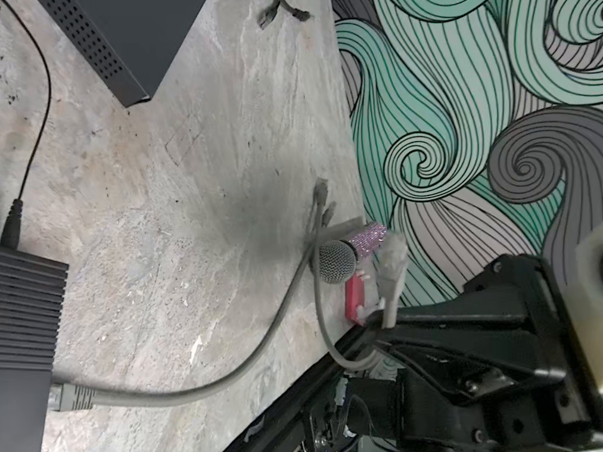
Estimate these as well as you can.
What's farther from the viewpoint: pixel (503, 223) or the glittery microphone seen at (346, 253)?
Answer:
pixel (503, 223)
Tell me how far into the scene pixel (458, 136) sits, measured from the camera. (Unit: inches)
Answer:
29.9 inches
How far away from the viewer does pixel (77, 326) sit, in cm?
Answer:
20.9 centimetres
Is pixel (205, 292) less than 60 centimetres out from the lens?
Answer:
yes
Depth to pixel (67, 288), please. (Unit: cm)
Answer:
20.7 centimetres
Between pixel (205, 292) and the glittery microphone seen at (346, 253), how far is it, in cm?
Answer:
22.3 centimetres
